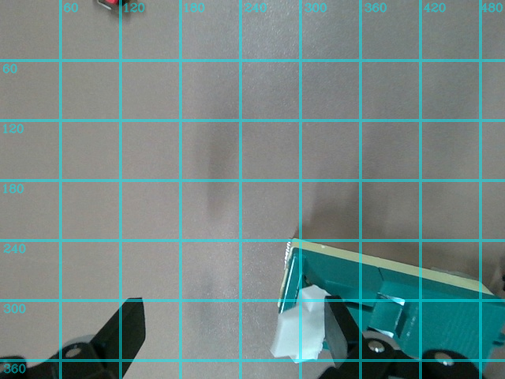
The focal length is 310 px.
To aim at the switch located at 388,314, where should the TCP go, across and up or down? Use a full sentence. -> In the plane at right angles to the fingers, the tool must move to align with the switch located at 388,314 by 8.3 centimeters right and 0.7 centimeters down.
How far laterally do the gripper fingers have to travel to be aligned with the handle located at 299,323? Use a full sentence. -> Laterally, the handle located at 299,323 lies away from the gripper tips by 3.3 centimeters right.
